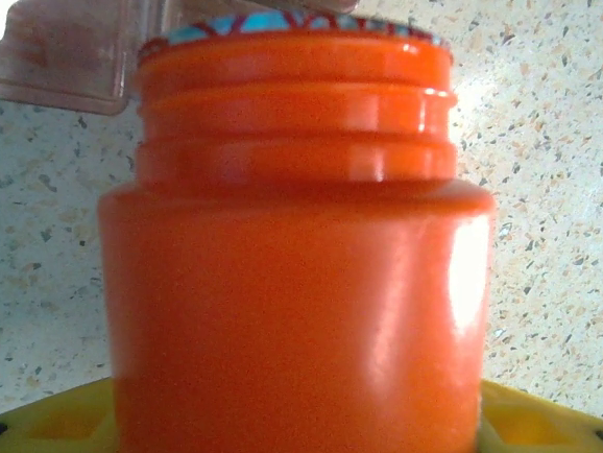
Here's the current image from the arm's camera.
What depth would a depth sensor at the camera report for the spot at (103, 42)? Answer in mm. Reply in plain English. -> I'd estimate 74 millimetres.
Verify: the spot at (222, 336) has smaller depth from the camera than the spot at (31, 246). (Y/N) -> Y
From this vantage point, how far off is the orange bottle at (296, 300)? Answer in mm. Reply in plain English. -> Depth: 45 millimetres.
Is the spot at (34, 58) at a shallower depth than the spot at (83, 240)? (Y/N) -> Y
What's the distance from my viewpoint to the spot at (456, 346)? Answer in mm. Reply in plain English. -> Maybe 52 millimetres.
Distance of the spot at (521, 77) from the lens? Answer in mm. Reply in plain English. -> The spot at (521, 77) sits about 122 millimetres away.
